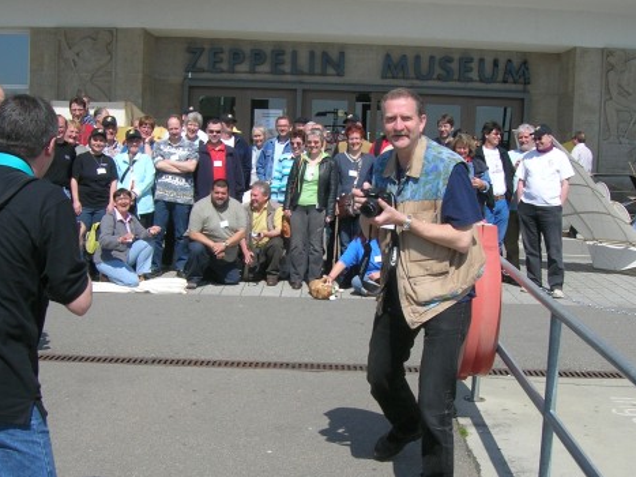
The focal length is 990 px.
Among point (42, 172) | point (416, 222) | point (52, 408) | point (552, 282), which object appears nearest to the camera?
point (42, 172)

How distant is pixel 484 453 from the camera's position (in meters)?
5.32

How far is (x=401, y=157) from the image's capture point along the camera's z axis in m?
4.56

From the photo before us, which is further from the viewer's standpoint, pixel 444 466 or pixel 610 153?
pixel 610 153

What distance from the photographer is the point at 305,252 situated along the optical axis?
1082 centimetres

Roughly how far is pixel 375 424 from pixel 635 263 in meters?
7.18

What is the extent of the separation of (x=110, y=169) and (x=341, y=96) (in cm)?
833

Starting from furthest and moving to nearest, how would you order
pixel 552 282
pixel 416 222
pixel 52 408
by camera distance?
pixel 552 282 → pixel 52 408 → pixel 416 222

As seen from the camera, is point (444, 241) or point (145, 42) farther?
point (145, 42)

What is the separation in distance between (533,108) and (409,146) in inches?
590

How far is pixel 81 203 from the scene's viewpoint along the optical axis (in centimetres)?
1082

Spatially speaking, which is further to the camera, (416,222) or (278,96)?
(278,96)

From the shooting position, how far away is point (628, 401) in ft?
21.1

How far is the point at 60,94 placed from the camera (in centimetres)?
1800

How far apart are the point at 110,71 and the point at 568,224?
8.54 m

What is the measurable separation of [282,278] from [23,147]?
8197 millimetres

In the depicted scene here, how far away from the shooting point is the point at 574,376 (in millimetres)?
7182

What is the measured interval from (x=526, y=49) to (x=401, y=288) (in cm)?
1499

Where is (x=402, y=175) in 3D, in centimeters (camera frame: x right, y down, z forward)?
(39, -29, 454)

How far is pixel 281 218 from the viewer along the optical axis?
36.7 feet

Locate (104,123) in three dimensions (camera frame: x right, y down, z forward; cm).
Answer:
(-271, -146, 1261)

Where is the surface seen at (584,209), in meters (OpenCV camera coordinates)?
(3.60, -0.40, 13.28)

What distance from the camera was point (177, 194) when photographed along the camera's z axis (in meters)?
11.5
